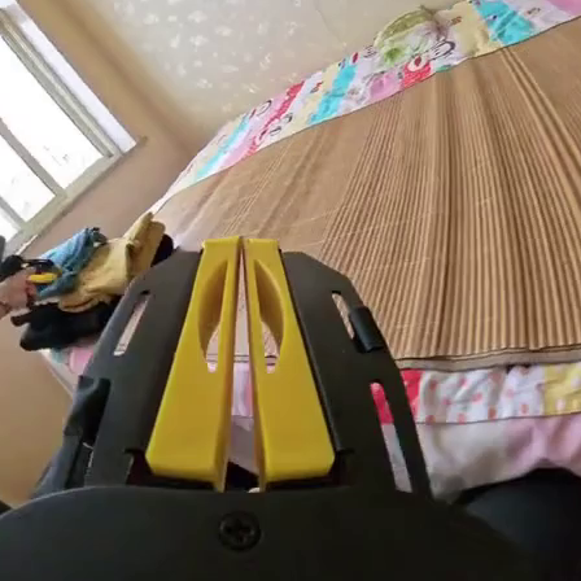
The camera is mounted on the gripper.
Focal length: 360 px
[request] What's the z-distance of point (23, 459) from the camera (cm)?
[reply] The depth is 145.7 cm.
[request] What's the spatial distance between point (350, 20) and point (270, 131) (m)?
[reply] Looks like 0.719 m.
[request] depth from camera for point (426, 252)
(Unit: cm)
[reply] It's 42.1 cm away.
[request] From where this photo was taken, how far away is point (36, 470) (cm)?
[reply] Approximately 149.9 cm.
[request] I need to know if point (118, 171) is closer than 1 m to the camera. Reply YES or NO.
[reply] NO
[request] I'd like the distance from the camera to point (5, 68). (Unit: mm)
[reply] I'd say 1530 mm.
